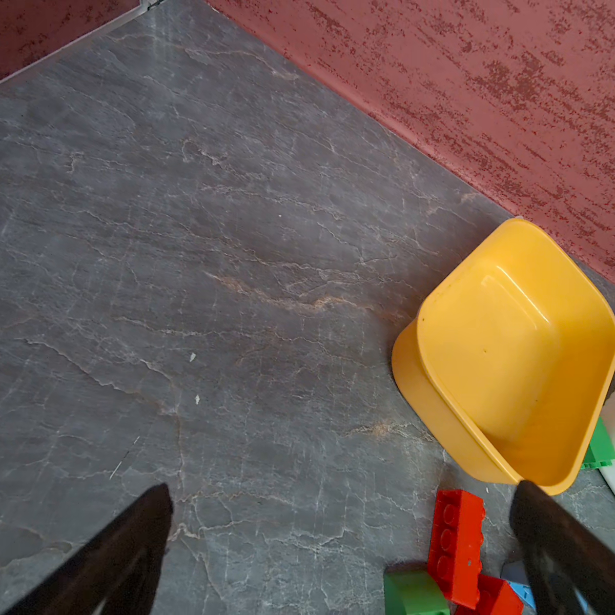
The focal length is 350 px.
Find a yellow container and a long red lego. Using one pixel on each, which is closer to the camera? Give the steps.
Yellow container: at (507, 351), depth ≈ 36.8 cm
Long red lego: at (459, 511), depth ≈ 24.9 cm
Comparison: 24.9 < 36.8
Closer to the camera: long red lego
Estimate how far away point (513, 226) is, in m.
0.367
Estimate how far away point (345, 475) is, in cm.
25.8
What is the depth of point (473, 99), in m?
0.428
